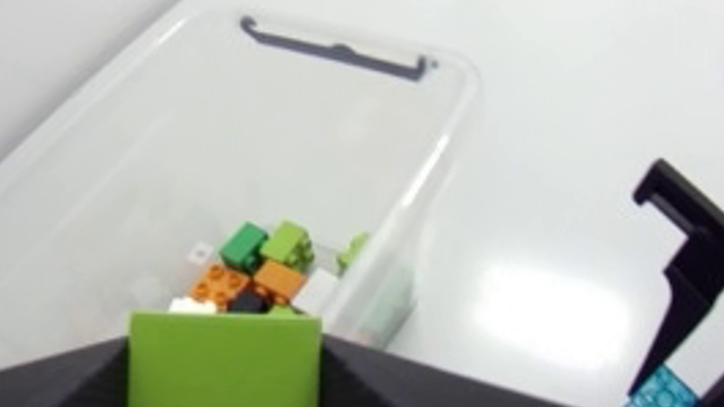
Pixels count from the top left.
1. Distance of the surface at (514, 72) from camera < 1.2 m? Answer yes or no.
Yes
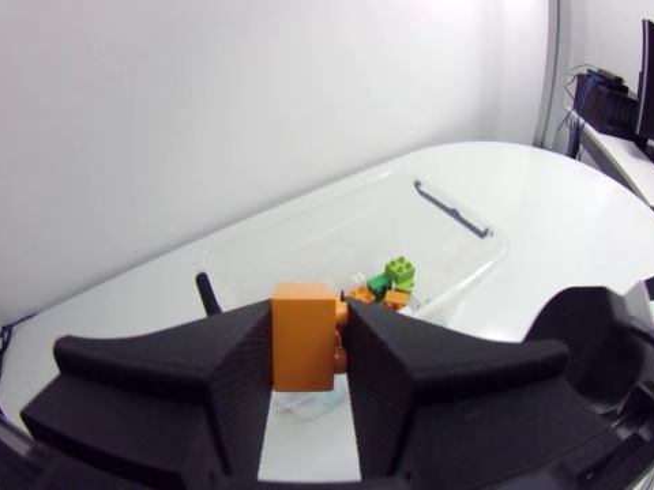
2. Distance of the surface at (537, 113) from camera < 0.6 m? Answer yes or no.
No
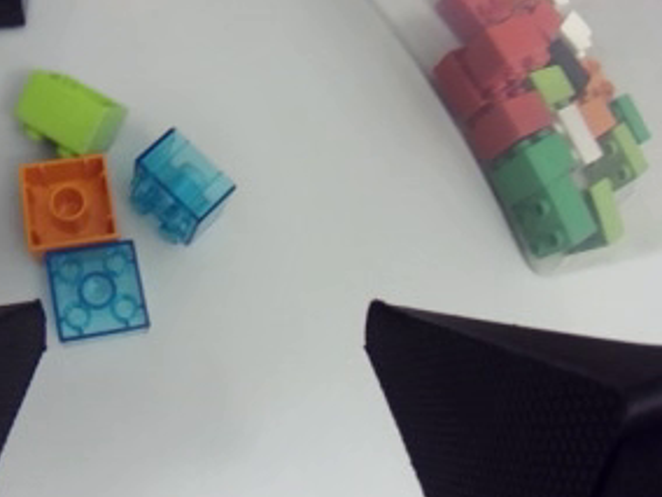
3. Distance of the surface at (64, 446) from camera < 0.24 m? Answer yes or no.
Yes
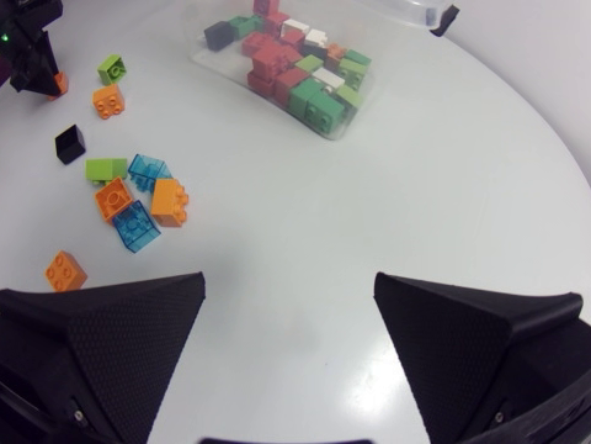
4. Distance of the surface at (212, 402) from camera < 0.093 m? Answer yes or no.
No
